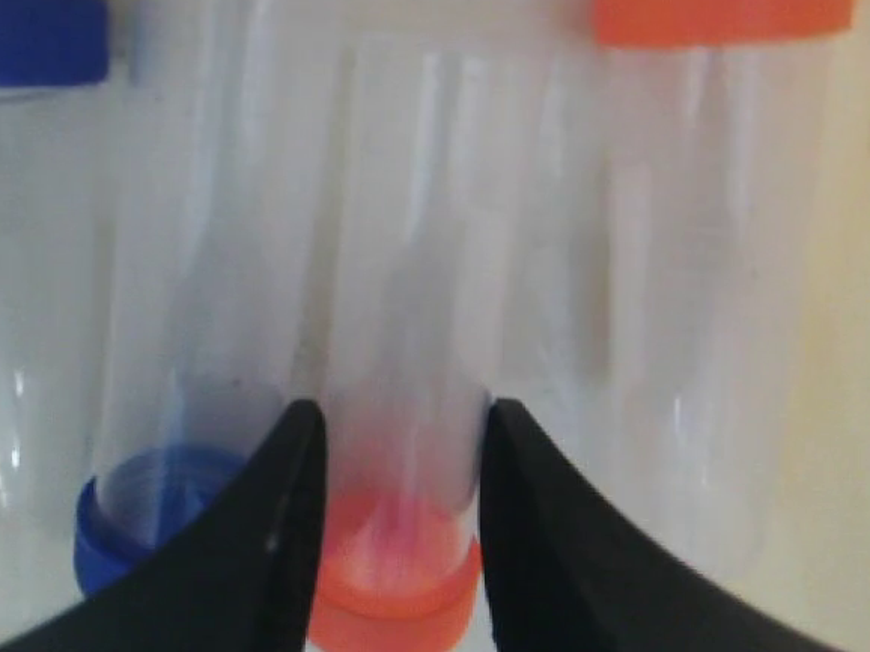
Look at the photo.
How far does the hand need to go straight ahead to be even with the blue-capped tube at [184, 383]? ~7 millimetres
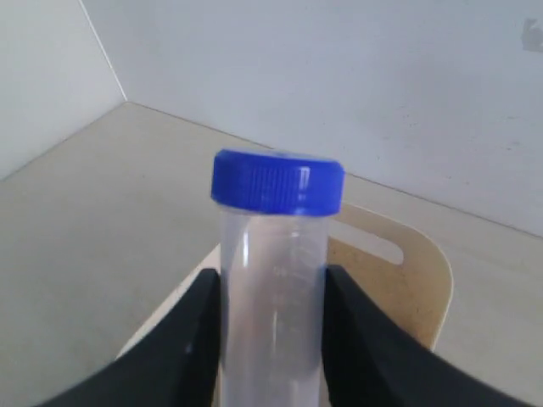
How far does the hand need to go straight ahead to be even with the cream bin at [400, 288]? ~228 millimetres
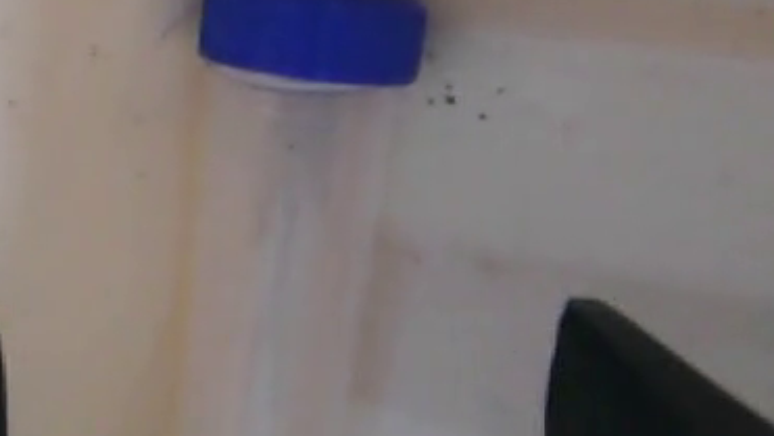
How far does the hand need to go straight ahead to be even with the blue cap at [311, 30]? ~37 millimetres
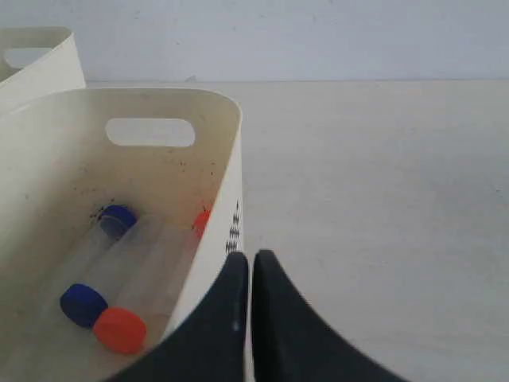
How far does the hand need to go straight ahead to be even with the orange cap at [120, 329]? ~114 millimetres
